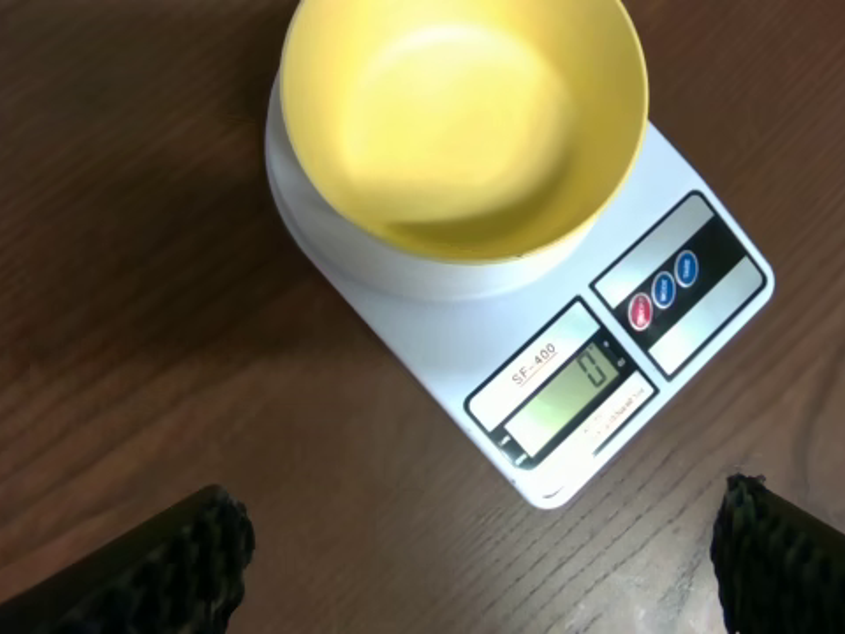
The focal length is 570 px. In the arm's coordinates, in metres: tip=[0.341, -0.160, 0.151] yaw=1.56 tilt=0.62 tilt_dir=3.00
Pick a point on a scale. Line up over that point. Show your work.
Scale: at (553, 361)
Spot straight below the gripper: (448, 451)
Gap right in the picture ~ 0.043 m
Gap up in the picture ~ 0.038 m
Picture right, in the arm's axes = (cos(yaw), sin(yaw)) = (cos(1.56), sin(1.56)) = (0.011, 1.000)
Picture up, in the arm's axes = (-sin(yaw), cos(yaw)) = (-1.000, 0.011)
Move = gap right * picture right + gap up * picture up = 0.043 * (0.011, 1.000) + 0.038 * (-1.000, 0.011) = (-0.038, 0.043) m
Goal = tip + move = (0.341, -0.160) + (-0.038, 0.043) = (0.303, -0.117) m
Distance to move = sqrt((-0.038)**2 + 0.043**2) = 0.057 m
Lined up to begin with (within 0.02 m)? 0.057 >= 0.02, so no
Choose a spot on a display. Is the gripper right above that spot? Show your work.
Display: at (588, 375)
Spot straight below the gripper: (448, 451)
Gap right in the picture ~ 0.058 m
Gap up in the picture ~ 0.033 m
Picture right, in the arm's axes = (cos(yaw), sin(yaw)) = (cos(1.56), sin(1.56)) = (0.011, 1.000)
Picture up, in the arm's axes = (-sin(yaw), cos(yaw)) = (-1.000, 0.011)
Move = gap right * picture right + gap up * picture up = 0.058 * (0.011, 1.000) + 0.033 * (-1.000, 0.011) = (-0.032, 0.058) m
Goal = tip + move = (0.341, -0.160) + (-0.032, 0.058) = (0.309, -0.102) m
Distance to move = sqrt((-0.032)**2 + 0.058**2) = 0.066 m
Lined up (within 0.02 m)? 0.066 >= 0.02, so no
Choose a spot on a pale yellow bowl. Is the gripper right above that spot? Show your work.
Pale yellow bowl: at (467, 103)
Spot straight below the gripper: (448, 451)
Gap right in the picture ~ 0.003 m
Gap up in the picture ~ 0.140 m
Picture right, in the arm's axes = (cos(yaw), sin(yaw)) = (cos(1.56), sin(1.56)) = (0.011, 1.000)
Picture up, in the arm's axes = (-sin(yaw), cos(yaw)) = (-1.000, 0.011)
Move = gap right * picture right + gap up * picture up = 0.003 * (0.011, 1.000) + 0.140 * (-1.000, 0.011) = (-0.140, 0.005) m
Goal = tip + move = (0.341, -0.160) + (-0.140, 0.005) = (0.201, -0.155) m
Distance to move = sqrt((-0.140)**2 + 0.005**2) = 0.140 m
Lined up (within 0.02 m)? 0.140 >= 0.02, so no
